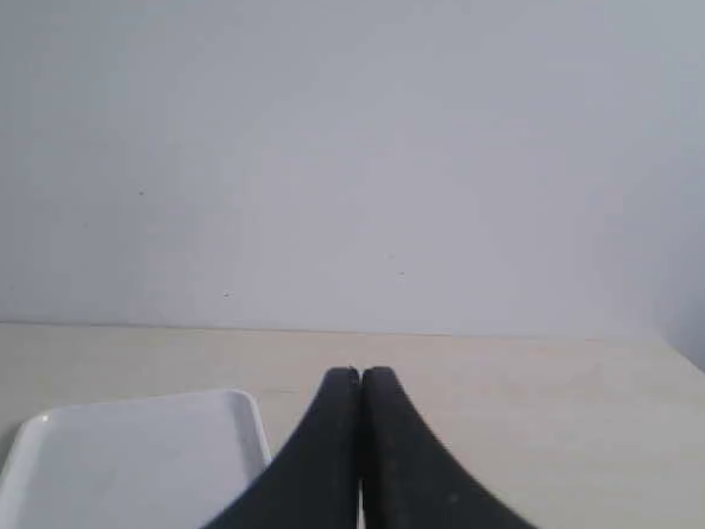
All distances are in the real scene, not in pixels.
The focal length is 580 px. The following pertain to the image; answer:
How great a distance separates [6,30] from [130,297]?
1.037ft

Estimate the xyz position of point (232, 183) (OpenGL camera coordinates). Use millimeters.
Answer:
(-137, 92, -667)

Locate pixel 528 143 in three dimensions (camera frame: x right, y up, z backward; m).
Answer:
(0.198, 0.137, -0.658)

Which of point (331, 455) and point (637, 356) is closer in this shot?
point (331, 455)

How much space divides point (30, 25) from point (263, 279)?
362 mm

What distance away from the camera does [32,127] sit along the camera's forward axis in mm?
636

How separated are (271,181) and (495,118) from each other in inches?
10.24

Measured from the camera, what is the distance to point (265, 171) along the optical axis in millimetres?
662

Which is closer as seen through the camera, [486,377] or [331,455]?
[331,455]

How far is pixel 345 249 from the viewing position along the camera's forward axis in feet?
2.307

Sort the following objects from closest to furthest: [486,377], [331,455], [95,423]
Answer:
[331,455] < [95,423] < [486,377]

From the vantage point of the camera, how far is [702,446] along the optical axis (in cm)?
55.1

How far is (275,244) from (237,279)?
0.219 ft

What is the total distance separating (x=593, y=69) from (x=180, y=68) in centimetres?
44.1

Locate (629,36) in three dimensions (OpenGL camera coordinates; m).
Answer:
(0.292, 0.241, -0.615)

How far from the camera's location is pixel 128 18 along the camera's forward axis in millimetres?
595

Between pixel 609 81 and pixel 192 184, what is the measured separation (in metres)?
0.474

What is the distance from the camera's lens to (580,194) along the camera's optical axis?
684mm

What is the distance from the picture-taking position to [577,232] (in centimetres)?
70.2

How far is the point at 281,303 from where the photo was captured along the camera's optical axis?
28.71 inches

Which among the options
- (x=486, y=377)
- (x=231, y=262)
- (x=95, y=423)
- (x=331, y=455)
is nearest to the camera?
(x=331, y=455)

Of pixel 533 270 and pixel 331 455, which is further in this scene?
pixel 533 270

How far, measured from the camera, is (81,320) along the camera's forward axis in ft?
2.397
